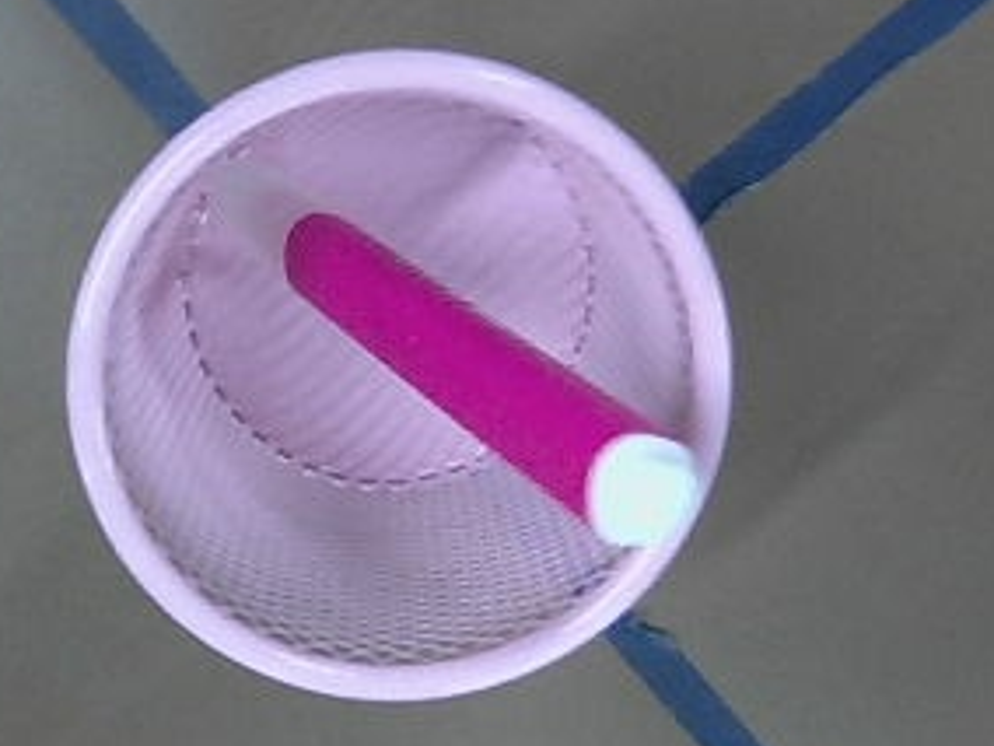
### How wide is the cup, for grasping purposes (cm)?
9.1

